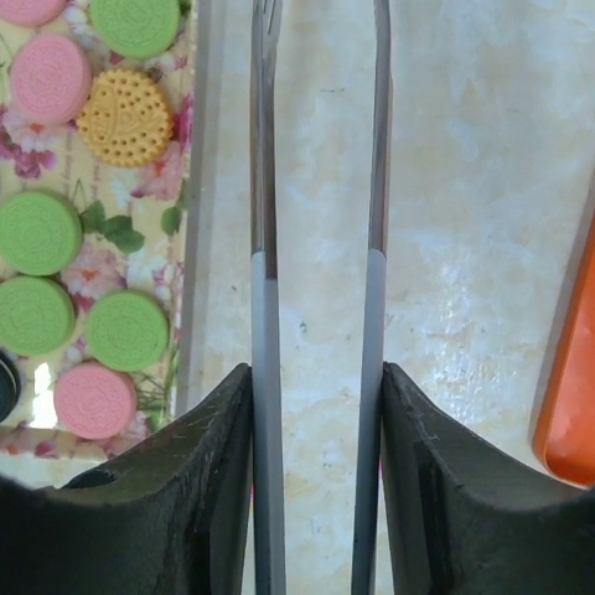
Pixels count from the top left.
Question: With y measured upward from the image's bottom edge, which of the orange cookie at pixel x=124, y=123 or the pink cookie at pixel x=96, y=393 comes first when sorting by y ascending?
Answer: The pink cookie.

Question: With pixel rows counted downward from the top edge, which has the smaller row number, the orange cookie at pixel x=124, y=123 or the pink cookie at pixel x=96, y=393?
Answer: The orange cookie.

